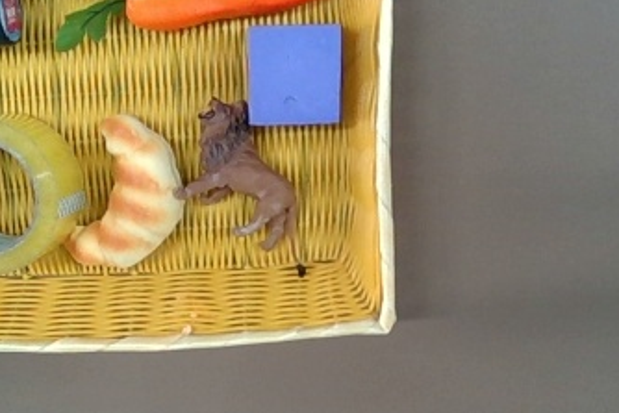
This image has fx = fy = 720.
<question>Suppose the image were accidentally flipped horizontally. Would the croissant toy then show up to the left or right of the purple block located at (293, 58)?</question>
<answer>Right</answer>
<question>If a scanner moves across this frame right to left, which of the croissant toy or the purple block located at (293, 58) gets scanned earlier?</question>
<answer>The purple block</answer>
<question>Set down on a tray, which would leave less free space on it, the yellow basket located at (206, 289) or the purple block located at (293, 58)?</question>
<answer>The yellow basket</answer>
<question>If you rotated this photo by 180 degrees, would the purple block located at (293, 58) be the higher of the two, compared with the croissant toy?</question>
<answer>No</answer>
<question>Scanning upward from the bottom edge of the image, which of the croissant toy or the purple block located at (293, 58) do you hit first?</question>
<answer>The croissant toy</answer>
